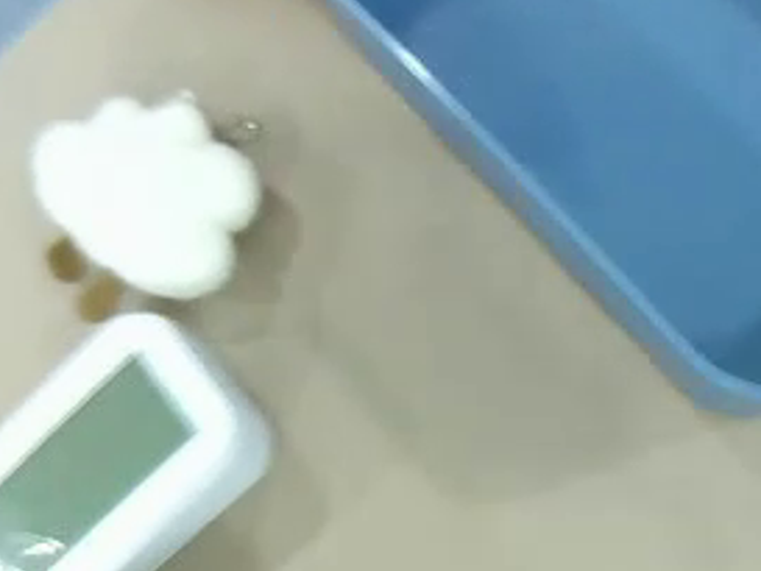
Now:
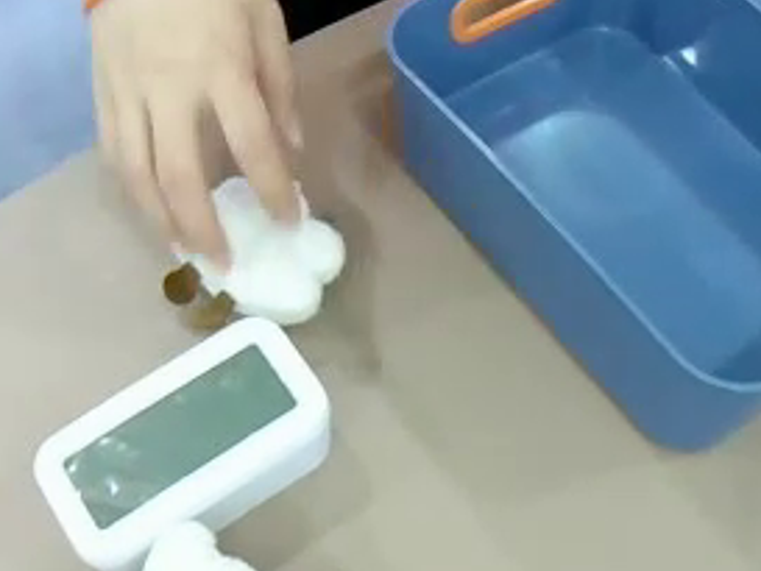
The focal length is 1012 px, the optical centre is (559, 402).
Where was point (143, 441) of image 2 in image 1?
[32, 497]
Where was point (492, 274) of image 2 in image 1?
[468, 175]
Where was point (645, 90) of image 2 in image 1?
out of view
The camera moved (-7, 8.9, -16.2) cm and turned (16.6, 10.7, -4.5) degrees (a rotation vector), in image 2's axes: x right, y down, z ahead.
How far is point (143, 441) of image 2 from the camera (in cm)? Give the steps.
Same point in image 1: (32, 497)
Lens distortion: too large to triangulate
Depth ≈ 43.7 cm
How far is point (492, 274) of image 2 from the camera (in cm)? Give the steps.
Same point in image 1: (468, 175)
Lens distortion: small
Without the rotation = (468, 175) rotated by (-16.6, -10.7, 4.5) degrees = (282, 456)
Parallax in x = 282 - 492 = -210 px
Pixels from centre = 282 - 559 = -277 px
Depth = (focal length × move right - pixels from centre × move ahead) / parallax = (1012 × (-7) - (-277) × (-16.2)) / (-210) = (-7084 - 4487.4) / (-210) = -11571.4 / (-210) = 55.1 cm
